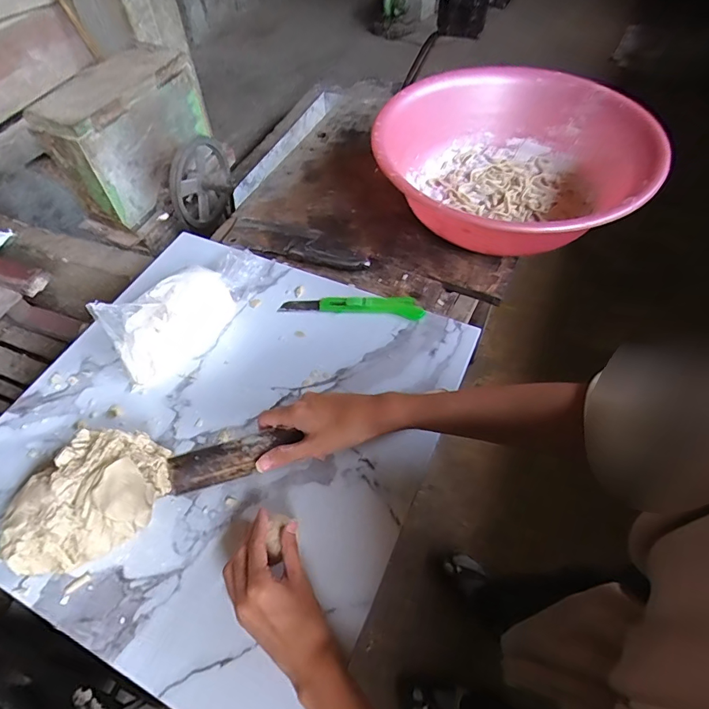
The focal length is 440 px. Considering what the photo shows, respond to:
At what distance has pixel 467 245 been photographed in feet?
2.15

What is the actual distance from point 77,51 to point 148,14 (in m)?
0.28

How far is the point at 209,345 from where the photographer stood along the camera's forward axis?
0.59 metres

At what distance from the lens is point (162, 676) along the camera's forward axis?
0.39 metres

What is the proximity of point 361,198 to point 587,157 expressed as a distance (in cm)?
37.4

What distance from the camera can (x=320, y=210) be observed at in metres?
0.75

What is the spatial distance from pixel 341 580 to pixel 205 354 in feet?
1.07

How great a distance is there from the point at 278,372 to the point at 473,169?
1.730ft

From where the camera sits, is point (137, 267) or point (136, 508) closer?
point (136, 508)

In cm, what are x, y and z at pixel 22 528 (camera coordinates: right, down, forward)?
(-32.6, 17.1, 43.5)

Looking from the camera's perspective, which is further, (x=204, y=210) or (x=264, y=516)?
(x=204, y=210)

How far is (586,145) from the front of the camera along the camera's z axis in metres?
0.72

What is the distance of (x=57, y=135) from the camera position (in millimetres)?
826

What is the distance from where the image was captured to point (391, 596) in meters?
1.17

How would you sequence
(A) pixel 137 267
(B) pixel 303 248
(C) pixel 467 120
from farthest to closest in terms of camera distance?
(A) pixel 137 267 > (C) pixel 467 120 > (B) pixel 303 248

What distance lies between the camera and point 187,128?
3.443ft

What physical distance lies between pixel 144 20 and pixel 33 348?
1201 mm

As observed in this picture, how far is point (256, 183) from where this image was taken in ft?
6.38

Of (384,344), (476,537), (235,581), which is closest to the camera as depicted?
(235,581)

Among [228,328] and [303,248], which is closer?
[228,328]

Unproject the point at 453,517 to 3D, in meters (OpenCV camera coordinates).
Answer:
(0.289, 0.475, 1.289)

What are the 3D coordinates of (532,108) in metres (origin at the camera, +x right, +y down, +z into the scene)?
(0.312, -0.433, 0.779)

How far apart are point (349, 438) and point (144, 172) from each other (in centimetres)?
87.6
